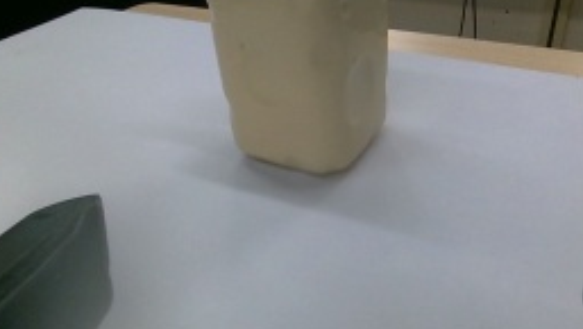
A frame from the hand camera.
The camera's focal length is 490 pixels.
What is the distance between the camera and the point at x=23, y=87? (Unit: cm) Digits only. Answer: 45.2
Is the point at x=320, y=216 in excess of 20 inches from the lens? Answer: no
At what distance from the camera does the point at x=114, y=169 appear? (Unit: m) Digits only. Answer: 0.323
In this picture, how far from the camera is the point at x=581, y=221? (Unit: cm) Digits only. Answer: 23.9
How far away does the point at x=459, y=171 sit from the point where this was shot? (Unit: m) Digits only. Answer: 0.283
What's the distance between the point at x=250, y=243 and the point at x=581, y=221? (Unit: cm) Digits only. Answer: 16.5
